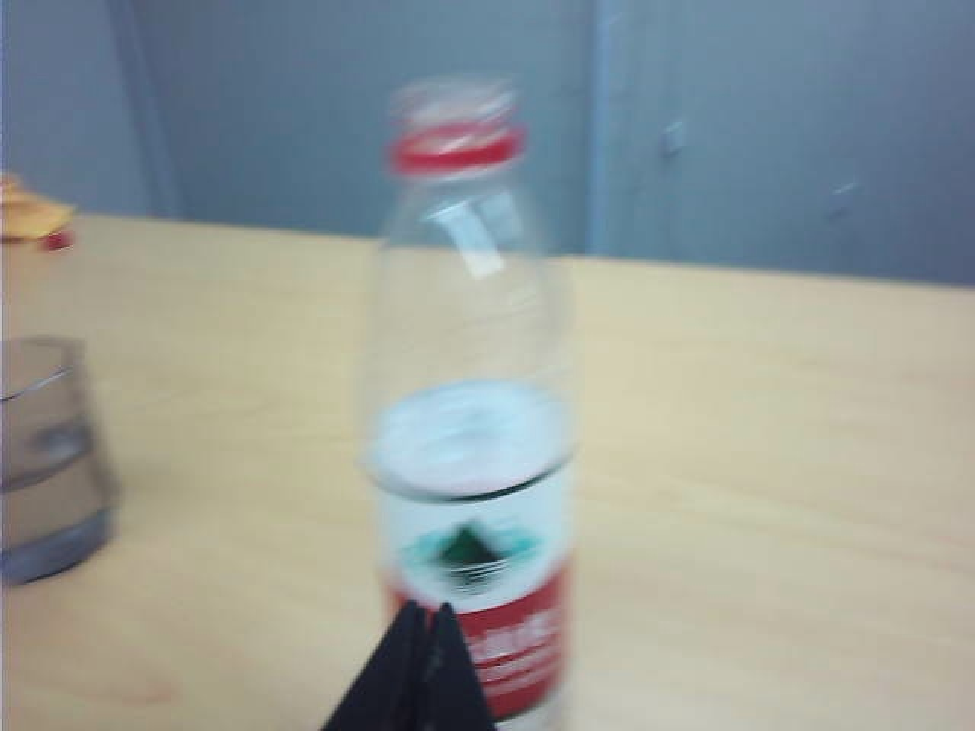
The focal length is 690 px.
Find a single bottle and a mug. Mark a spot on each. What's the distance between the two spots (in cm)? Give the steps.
Single bottle: pixel (469, 413), depth: about 19.1 cm
Mug: pixel (46, 459), depth: about 32.5 cm
Gap across the image: about 20.5 cm
Depth gap = 32.5 - 19.1 = 13.4 cm
Distance = sqrt(gap across the image^2 + depth gap^2) = sqrt(20.5^2 + 13.4^2) = 24.5 cm
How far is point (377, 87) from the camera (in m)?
2.029
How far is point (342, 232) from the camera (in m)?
2.301
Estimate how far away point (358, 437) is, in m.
0.450
